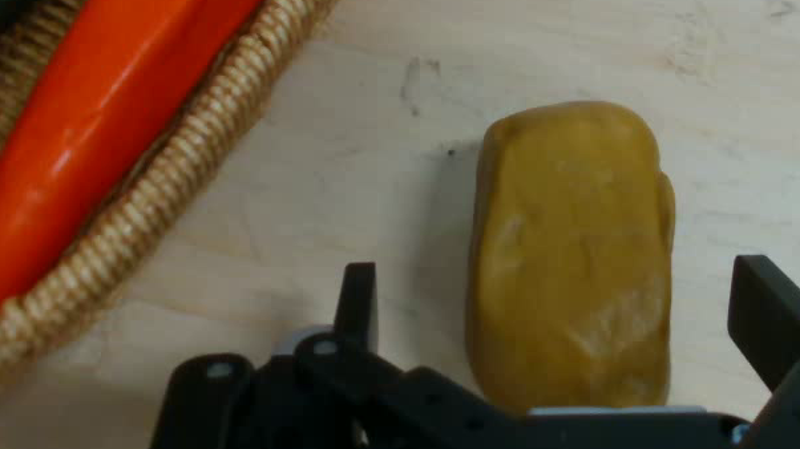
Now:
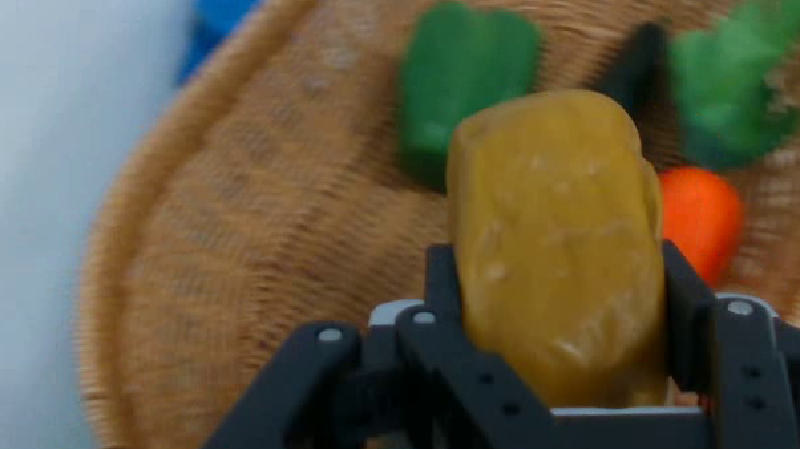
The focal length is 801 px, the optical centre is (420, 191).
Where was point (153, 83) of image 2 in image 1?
out of view
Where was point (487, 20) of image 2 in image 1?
out of view
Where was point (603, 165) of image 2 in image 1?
moved
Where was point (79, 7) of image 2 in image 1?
out of view
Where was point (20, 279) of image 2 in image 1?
out of view
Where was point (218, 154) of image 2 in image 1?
out of view
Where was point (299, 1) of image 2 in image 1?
out of view
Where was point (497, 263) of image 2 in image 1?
moved
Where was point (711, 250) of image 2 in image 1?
out of view
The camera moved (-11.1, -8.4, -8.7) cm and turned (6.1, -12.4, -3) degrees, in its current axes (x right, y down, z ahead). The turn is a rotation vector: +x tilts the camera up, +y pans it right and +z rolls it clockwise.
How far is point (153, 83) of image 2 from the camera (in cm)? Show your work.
Match in image 1: out of view, so can't triangulate
Depth by eye ≈ 59.0 cm
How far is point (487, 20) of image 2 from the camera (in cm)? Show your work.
Match in image 1: out of view, so can't triangulate
Depth by eye ≈ 37.5 cm
